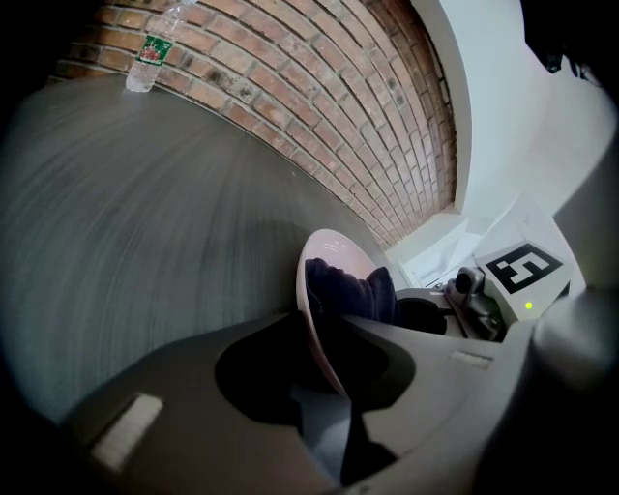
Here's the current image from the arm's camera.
Which one is farther, camera-wise: point (273, 138) or point (377, 148)?
Between point (273, 138) and point (377, 148), the more distant from the lens is point (377, 148).
Is point (217, 164) out past 100 mm from the camera?
yep
Not the pixel distance, the real one: how far is point (287, 277) from point (217, 164)? Roughly is fine.
The segment joining point (287, 277) and point (217, 164) has a length of 184 mm.
Camera-wise, point (404, 199) or point (191, 173), which is closer?
When point (404, 199) and point (191, 173) are compared by distance to the camera, the closer is point (191, 173).
Straight-line distance, point (404, 199) to point (377, 148)? Roughly is fine.
From point (404, 199) to point (377, 148) it is 427 mm.
